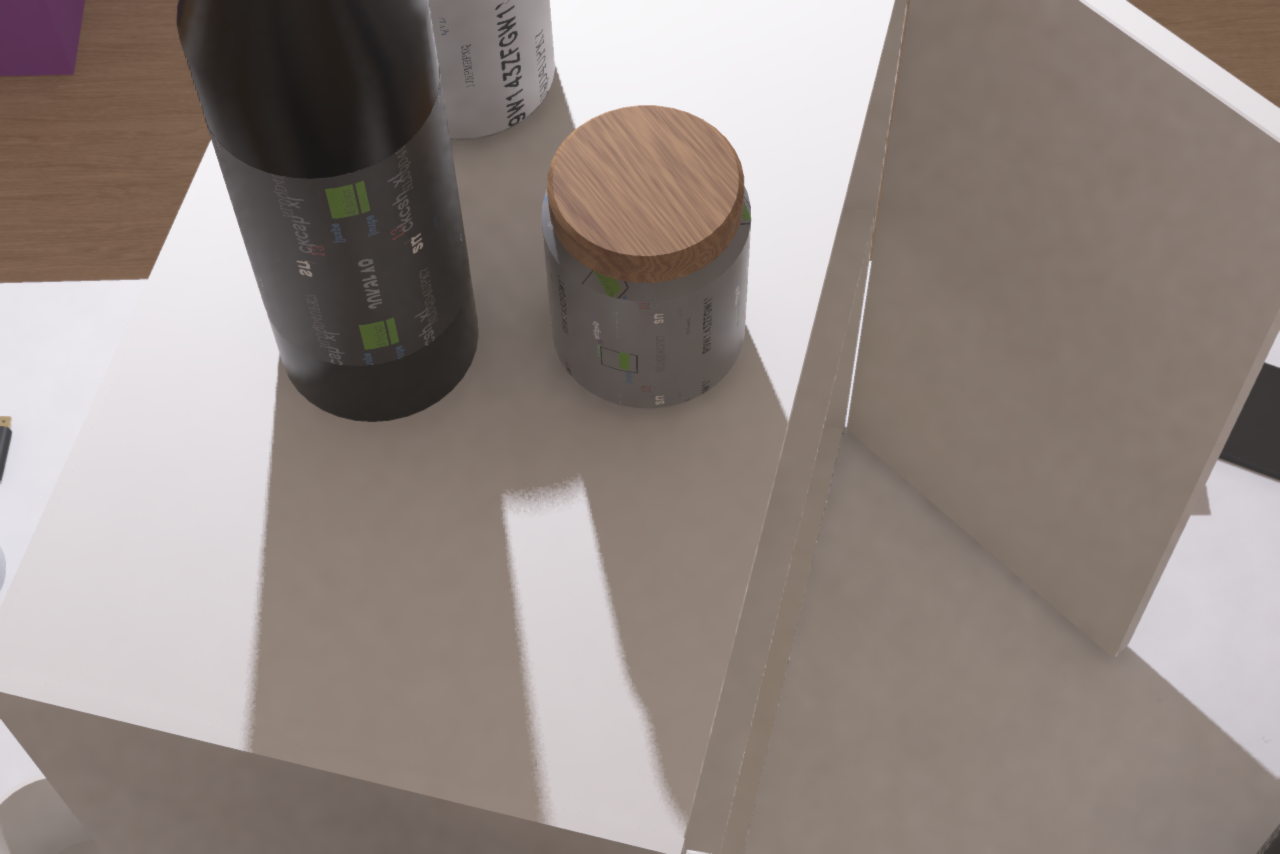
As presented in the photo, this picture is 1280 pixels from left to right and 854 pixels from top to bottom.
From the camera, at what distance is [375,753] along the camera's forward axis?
68.9cm

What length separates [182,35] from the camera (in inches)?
23.77

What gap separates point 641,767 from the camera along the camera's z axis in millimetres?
685

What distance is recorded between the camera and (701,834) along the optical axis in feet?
3.006

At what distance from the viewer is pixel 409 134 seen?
62.9 cm

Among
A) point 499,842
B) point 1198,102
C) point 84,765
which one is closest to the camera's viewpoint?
point 499,842

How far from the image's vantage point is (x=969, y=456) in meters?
1.190

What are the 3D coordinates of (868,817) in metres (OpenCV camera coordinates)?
(0.132, 0.226, 1.169)

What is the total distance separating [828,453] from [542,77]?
20.48 inches

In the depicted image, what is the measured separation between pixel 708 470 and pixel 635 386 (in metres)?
0.041

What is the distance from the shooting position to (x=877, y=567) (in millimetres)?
1249

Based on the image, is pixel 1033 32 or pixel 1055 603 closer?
pixel 1033 32

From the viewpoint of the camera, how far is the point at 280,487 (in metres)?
0.741

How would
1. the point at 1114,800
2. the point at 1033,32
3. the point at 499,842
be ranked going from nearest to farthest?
1. the point at 499,842
2. the point at 1033,32
3. the point at 1114,800

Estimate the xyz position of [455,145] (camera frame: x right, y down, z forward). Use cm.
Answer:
(-7.5, -11.4, 81.9)

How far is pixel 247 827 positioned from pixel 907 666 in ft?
1.780

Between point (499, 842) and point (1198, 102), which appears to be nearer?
point (499, 842)

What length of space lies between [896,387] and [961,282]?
145 millimetres

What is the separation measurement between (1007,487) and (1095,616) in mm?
96

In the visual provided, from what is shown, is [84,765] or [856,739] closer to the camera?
[84,765]

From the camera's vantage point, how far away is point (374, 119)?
61.1cm

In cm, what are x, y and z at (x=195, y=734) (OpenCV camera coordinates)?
(-15.2, 10.5, 69.3)

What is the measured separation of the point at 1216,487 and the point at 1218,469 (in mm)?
13
